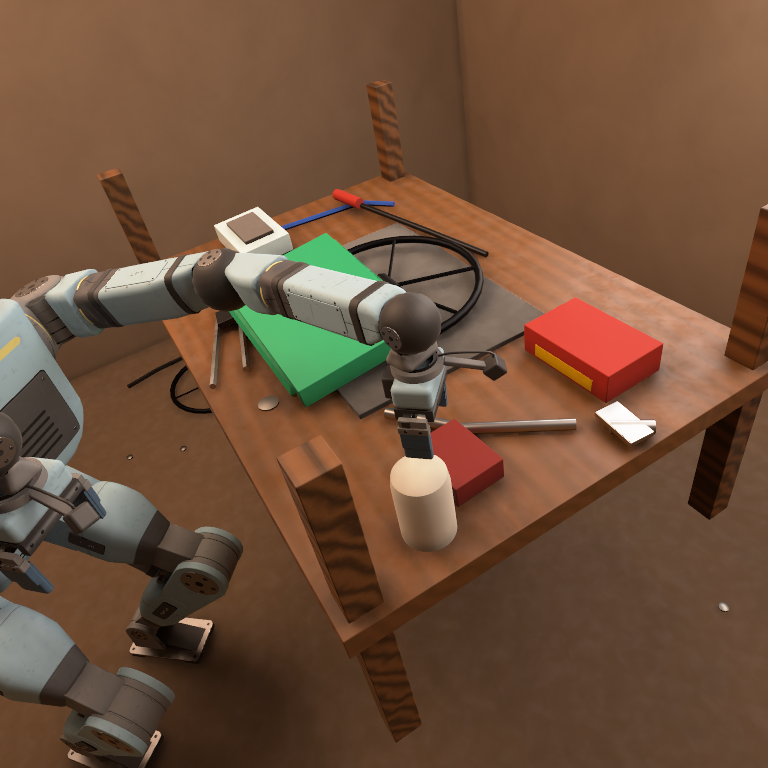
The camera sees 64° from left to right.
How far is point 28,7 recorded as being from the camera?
2193 millimetres

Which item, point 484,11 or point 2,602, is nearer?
point 2,602

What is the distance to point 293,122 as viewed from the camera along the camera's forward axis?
2870 mm

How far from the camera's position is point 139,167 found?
263.7 cm

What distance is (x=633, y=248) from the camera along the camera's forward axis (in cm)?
267.5

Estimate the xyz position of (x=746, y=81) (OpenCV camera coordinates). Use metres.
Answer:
(1.154, -0.963, 1.946)

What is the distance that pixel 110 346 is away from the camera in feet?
9.75

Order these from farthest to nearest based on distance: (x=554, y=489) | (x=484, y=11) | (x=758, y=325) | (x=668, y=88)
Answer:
(x=484, y=11) > (x=668, y=88) > (x=758, y=325) > (x=554, y=489)

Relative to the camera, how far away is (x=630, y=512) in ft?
6.21

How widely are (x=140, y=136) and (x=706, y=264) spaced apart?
2.36 meters

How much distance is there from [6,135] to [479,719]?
8.508 feet

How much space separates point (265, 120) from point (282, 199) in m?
0.38

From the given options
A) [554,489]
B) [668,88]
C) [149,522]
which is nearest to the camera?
[554,489]

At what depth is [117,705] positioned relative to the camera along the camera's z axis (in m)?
1.18

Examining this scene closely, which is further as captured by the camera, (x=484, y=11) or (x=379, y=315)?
(x=484, y=11)

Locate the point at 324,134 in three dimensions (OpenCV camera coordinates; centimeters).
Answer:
(-28.9, -121.4, 297.4)

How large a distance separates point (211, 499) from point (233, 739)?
2.783 feet

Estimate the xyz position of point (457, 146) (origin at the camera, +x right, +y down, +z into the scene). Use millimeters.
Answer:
(407, -1316, 3387)

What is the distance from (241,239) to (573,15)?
5.535 feet

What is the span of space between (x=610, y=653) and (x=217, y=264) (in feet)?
4.51

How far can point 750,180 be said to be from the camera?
207.8cm

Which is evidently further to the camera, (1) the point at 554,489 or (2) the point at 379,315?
(1) the point at 554,489

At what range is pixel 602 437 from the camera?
1.06m
